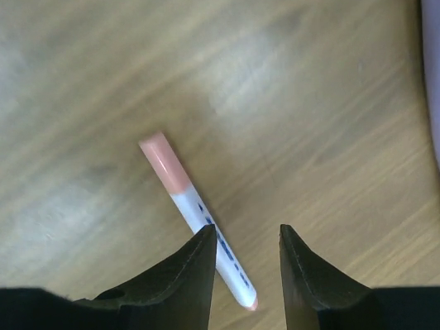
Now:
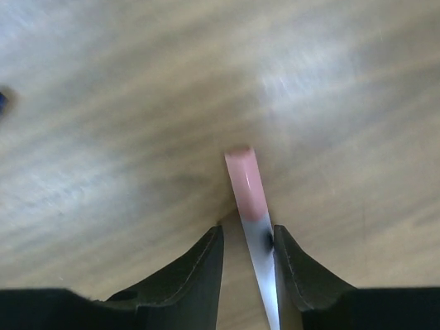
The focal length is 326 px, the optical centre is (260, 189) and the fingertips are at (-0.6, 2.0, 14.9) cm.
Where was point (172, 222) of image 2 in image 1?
[97, 212]
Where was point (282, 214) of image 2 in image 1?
[198, 176]
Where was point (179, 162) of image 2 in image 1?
[84, 157]
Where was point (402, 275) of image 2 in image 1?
[325, 211]
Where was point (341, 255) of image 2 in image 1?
[261, 205]
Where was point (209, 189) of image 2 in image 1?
[121, 174]
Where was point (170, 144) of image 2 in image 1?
[72, 143]
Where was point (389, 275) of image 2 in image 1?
[312, 213]
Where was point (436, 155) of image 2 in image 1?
[312, 96]
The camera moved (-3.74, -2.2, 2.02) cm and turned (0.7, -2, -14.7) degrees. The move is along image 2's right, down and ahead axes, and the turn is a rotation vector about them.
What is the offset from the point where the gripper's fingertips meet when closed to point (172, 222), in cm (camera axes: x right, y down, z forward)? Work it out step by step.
In image 1: (97, 212)
Lens distortion: small
Without the rotation = (97, 212) rotated by (-0.7, 2, 14.7) degrees = (110, 176)
Disparity in x = 110 - 172 = -62 px
Pixels from centre = 110 - 260 = -150 px
Depth = (focal length * move right - pixels from centre * move ahead) / disparity = (326 * (-3.74) - (-150) * 2.02) / (-62) = (-1219.24 - (-303)) / (-62) = -916.24 / (-62) = 14.8 cm
Right of the camera = (x - centre x) * depth / focal length = (172 - 260) * 14.8 / 326 = -4.0 cm
Down from the camera = (y - centre y) * depth / focal length = (222 - 189) * 14.8 / 326 = 1.5 cm
From the fingertips = (right, down, depth) - fingertips = (-4.0, 1.5, 14.8) - (-0.6, 2.0, 14.9) = (-3.4, -0.5, -0.1) cm
Would the fingertips close on that exact spot? maybe
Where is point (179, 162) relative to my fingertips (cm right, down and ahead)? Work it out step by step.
In image 1: (84, 157)
Lens distortion: small
Without the rotation = (84, 157) rotated by (-0.7, 2, 14.7) degrees = (112, 120)
Disparity in x = 112 - 179 = -67 px
Pixels from centre = 112 - 260 = -148 px
Depth = (focal length * move right - pixels from centre * move ahead) / disparity = (326 * (-3.74) - (-148) * 2.02) / (-67) = (-1219.24 - (-298.96)) / (-67) = -920.28 / (-67) = 13.7 cm
Right of the camera = (x - centre x) * depth / focal length = (179 - 260) * 13.7 / 326 = -3.4 cm
Down from the camera = (y - centre y) * depth / focal length = (162 - 189) * 13.7 / 326 = -1.1 cm
From the fingertips = (right, down, depth) - fingertips = (-3.4, -1.1, 13.7) - (-0.6, 2.0, 14.9) = (-2.8, -3.1, -1.2) cm
Would the fingertips close on that exact spot? no
